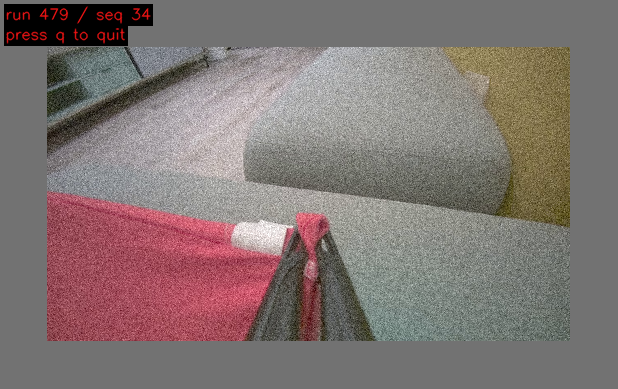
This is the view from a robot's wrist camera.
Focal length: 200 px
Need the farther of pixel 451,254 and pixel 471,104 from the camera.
Pixel 471,104
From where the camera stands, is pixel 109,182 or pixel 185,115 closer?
Pixel 109,182
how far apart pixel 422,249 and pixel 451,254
1.0 inches
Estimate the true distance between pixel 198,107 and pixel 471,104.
68.0 inches
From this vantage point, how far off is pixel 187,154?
42.1 inches
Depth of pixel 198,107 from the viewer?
60.3 inches
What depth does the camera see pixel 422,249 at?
7.3 inches
